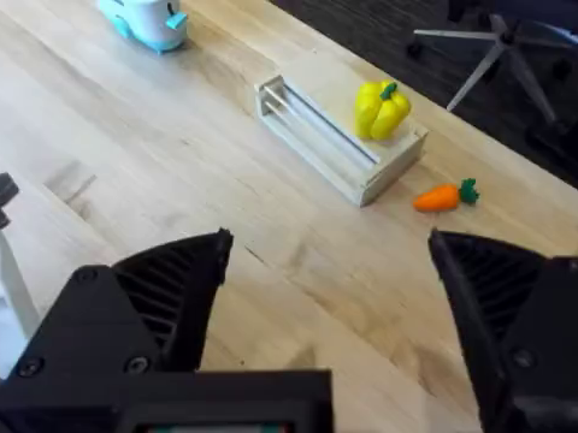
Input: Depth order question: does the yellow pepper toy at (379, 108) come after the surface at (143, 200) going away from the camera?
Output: no
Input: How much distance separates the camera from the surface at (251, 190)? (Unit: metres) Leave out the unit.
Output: 0.538
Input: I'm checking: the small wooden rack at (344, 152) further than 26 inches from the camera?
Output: no
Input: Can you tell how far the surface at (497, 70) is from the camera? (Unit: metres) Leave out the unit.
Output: 1.699
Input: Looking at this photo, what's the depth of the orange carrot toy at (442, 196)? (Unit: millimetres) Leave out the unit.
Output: 500
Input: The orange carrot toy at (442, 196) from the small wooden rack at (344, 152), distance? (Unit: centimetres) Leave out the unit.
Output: 12.5
